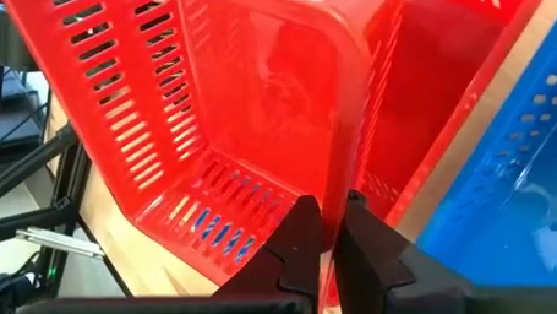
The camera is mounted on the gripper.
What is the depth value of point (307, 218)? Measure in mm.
89 mm
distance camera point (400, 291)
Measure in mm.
59 mm
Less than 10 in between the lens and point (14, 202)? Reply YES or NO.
NO
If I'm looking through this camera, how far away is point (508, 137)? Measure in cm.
12.9 cm
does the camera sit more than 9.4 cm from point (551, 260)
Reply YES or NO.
YES
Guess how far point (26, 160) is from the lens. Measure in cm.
64.8 cm
